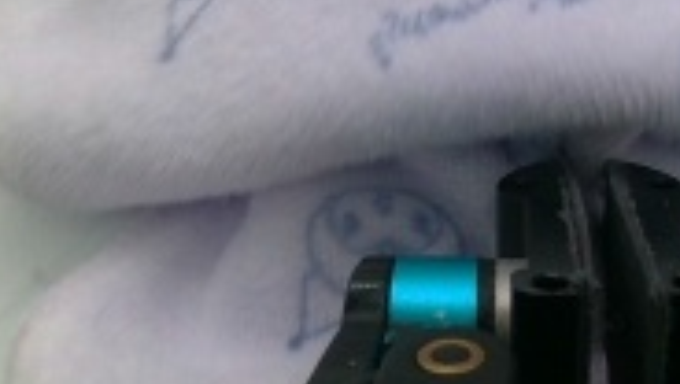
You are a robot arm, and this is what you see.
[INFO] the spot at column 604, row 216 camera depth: 9.5 centimeters
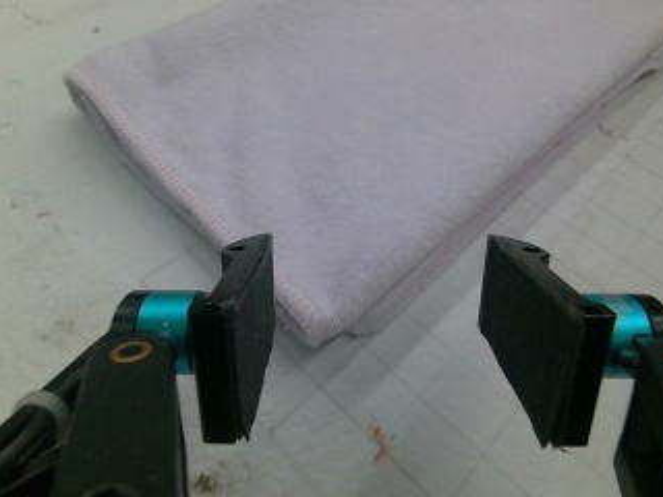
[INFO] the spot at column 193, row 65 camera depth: 21.2 centimeters
